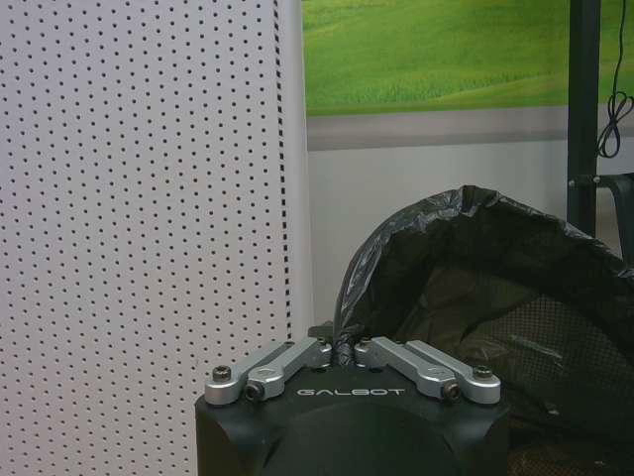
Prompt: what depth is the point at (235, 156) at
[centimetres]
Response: 46.5

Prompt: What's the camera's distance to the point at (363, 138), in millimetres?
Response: 978

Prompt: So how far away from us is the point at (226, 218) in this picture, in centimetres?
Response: 47.5

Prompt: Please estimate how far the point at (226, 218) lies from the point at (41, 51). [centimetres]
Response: 29.4

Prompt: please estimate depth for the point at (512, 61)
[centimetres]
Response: 95.7

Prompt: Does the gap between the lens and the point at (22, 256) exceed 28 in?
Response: no

